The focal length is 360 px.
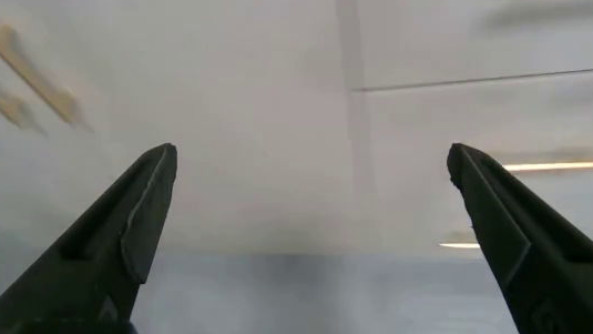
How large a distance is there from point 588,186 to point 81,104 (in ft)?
2.275

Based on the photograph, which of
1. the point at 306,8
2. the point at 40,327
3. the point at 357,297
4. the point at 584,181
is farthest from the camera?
the point at 357,297

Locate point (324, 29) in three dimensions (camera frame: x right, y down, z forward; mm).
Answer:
(26, -131, 344)

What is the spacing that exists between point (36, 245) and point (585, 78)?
3.445 feet

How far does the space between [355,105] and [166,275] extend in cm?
68.3

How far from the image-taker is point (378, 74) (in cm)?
38.5

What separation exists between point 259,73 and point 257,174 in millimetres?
191

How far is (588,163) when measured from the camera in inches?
18.73

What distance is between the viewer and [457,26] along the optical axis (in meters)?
0.335

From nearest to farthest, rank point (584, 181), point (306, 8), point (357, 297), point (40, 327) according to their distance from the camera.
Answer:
point (40, 327) → point (306, 8) → point (584, 181) → point (357, 297)

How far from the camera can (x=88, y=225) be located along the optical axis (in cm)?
8.4

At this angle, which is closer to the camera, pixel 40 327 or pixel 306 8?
pixel 40 327

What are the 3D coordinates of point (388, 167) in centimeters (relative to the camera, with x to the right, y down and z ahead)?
(12.8, 0.0, 51.0)

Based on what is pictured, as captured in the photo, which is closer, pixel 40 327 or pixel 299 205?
pixel 40 327

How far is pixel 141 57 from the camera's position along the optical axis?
0.380 m

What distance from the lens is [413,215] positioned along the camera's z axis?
24.12 inches

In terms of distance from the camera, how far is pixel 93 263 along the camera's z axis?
0.250 feet

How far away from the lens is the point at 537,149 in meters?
0.464

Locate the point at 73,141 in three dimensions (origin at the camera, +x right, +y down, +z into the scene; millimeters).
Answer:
(-316, -36, 504)

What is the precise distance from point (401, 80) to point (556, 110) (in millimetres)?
183

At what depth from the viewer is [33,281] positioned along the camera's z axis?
0.070 m

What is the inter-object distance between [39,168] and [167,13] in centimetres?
39.3

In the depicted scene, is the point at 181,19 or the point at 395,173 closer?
the point at 181,19
